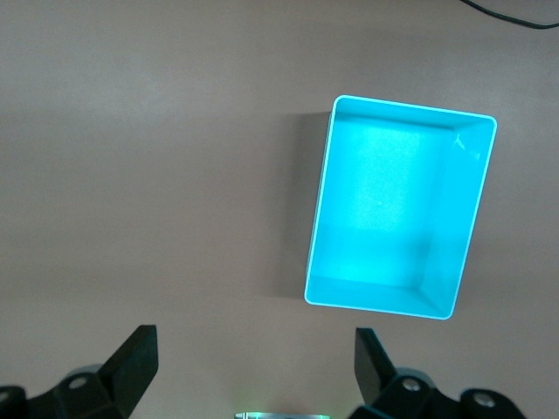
what is distance of the point at (191,258) to the camera
[meters] No need to be exact. Reply in plain English. About 0.63 m.
How far back from the lens is the point at (214,220) in meters? No need to be exact. Reply in plain English. Estimated at 0.62 m.
Give me the depth of the point at (516,148). [meters] No need to be exact. Reply in plain English. The camera is 0.60 m from the point at (516,148).
